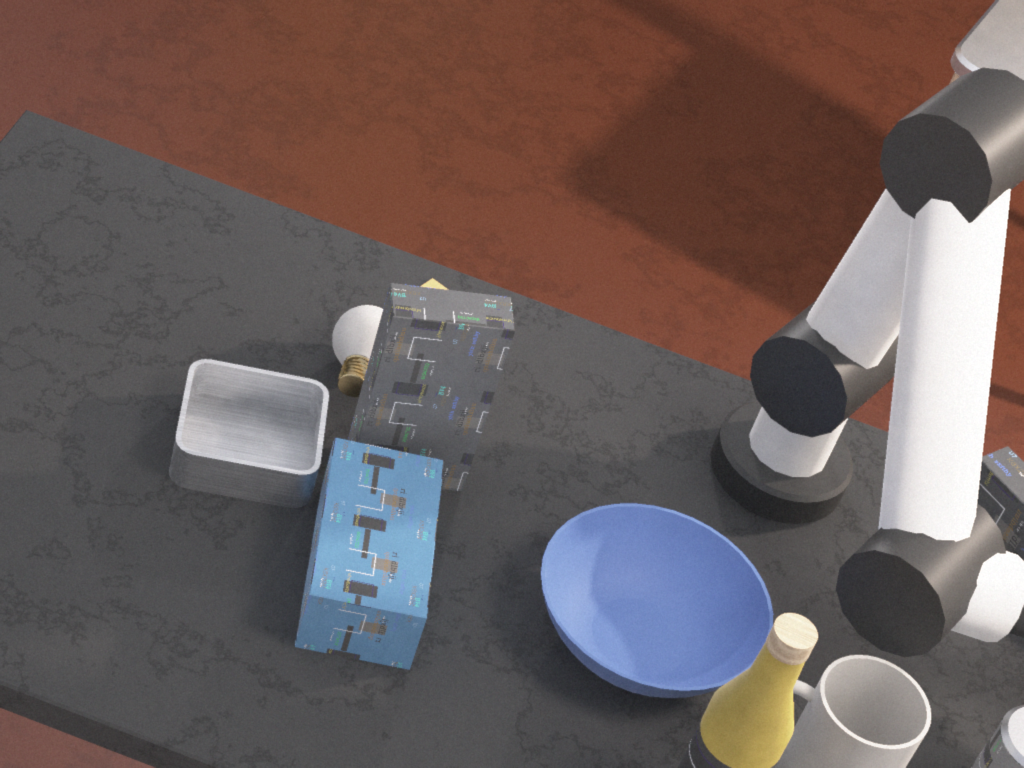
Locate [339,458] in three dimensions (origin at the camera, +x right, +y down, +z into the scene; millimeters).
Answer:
(-133, 57, 1685)

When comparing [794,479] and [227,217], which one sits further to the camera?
[227,217]

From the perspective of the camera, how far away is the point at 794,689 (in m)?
1.592

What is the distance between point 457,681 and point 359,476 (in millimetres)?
174

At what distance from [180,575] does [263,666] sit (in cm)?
10.2

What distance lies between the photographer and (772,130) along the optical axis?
142.94 inches

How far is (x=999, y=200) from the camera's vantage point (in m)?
1.597

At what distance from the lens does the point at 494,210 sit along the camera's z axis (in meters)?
3.301

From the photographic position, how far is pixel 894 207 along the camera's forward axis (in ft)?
5.398

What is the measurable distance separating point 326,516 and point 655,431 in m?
0.366

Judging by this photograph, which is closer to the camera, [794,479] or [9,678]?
[9,678]

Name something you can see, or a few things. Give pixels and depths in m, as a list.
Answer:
- box (434, 375): 1.682 m
- mug (865, 711): 1.646 m

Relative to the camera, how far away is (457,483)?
1771mm

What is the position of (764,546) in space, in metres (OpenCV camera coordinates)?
(0.210, 0.135, 1.817)

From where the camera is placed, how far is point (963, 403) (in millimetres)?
1599

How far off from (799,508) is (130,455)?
21.77 inches

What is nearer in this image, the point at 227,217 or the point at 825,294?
the point at 825,294

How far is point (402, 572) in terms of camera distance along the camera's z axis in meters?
1.617
